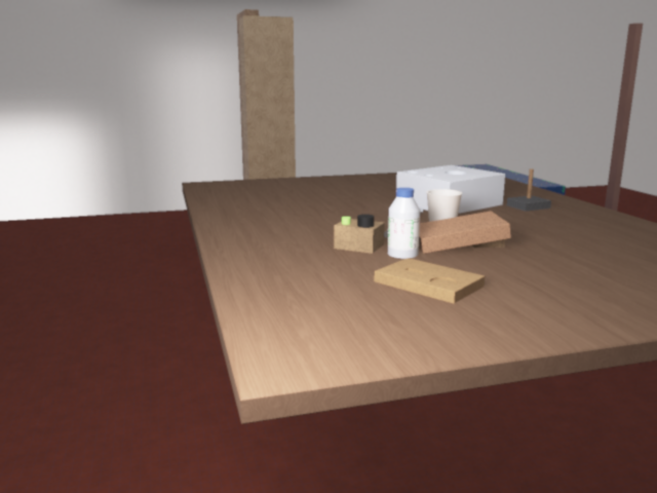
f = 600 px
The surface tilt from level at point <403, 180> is 90°.
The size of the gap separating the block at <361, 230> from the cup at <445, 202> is 0.13 metres.
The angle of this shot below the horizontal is 16°.
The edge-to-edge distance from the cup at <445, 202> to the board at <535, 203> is 0.27 metres.
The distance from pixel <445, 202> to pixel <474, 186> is 0.25 metres.
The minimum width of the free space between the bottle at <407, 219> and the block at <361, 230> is 0.02 metres.
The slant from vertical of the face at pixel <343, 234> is 0°.
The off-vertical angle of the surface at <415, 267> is 89°.
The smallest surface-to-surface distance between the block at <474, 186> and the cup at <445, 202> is 0.12 metres.
